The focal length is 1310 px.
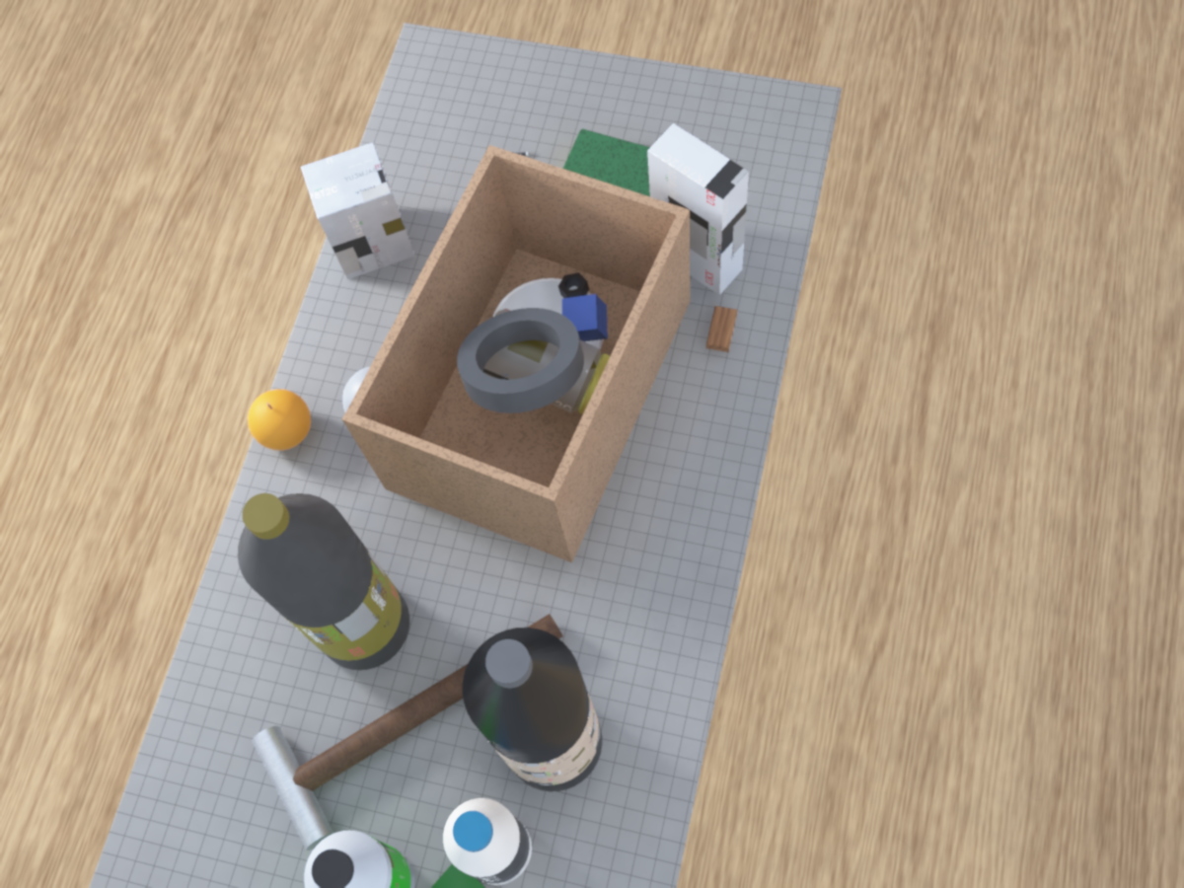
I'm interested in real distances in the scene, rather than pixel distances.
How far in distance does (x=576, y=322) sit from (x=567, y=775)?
41.3 cm

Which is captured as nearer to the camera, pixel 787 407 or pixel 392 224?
pixel 392 224

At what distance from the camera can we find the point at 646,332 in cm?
118.6

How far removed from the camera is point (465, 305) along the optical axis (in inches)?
50.42

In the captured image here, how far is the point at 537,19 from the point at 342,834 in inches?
74.27

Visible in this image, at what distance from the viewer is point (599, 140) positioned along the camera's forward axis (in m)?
1.381

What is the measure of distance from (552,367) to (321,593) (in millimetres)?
278

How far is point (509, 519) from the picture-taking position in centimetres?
118.6

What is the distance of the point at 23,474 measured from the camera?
2247 millimetres

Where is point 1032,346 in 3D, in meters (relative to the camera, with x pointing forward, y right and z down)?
(2.201, 0.742, -0.164)

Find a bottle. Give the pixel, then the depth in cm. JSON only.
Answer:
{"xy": [322, 578], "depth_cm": 99.1}

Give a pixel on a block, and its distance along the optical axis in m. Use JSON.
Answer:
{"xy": [721, 329], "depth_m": 1.303}

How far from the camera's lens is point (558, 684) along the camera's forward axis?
929mm

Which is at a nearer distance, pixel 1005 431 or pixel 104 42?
pixel 1005 431

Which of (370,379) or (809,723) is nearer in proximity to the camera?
(370,379)

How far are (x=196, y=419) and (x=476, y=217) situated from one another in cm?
119.8

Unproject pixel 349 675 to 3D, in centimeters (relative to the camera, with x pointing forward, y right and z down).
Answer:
(120.7, -22.4, 21.4)

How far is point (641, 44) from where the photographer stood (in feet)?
8.210

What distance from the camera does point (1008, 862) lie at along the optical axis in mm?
1891
